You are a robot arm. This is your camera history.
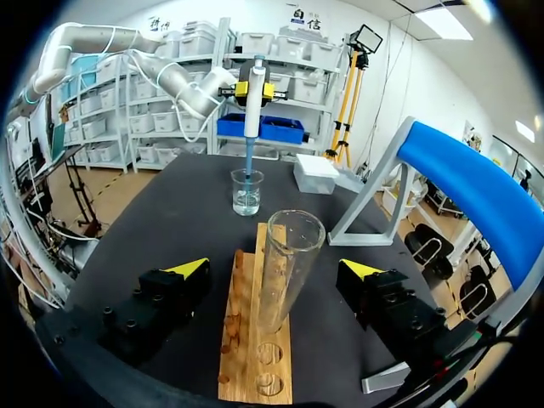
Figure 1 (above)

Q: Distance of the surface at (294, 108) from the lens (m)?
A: Approximately 2.000 metres
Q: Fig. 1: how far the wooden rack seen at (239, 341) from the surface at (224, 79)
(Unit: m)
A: Approximately 0.587 metres
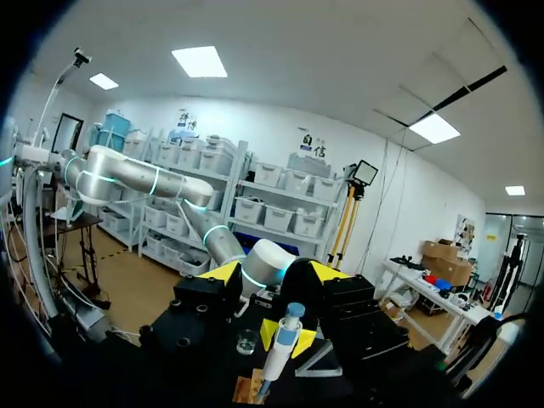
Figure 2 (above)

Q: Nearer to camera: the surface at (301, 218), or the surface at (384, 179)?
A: The surface at (301, 218)
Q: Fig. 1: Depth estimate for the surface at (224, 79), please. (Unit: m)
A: Approximately 0.423 metres
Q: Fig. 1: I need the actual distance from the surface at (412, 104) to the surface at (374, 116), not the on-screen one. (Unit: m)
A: Approximately 0.807 metres
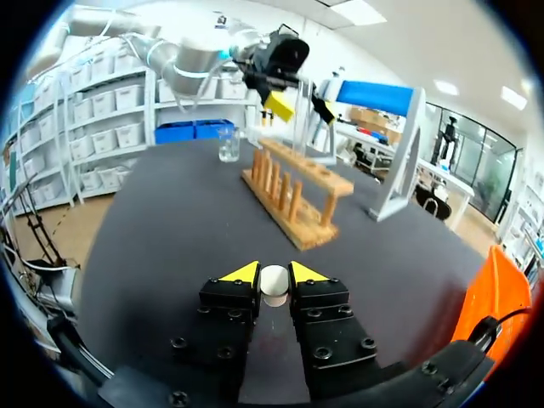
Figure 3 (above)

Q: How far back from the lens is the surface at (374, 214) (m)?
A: Approximately 0.303 metres
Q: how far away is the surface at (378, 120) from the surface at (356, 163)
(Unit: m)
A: Approximately 1.092 metres
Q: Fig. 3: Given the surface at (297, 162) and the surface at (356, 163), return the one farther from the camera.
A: The surface at (356, 163)
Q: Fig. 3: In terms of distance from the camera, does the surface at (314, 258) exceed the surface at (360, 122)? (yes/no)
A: No
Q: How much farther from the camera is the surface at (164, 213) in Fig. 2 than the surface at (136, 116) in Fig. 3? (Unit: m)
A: 0.502 metres
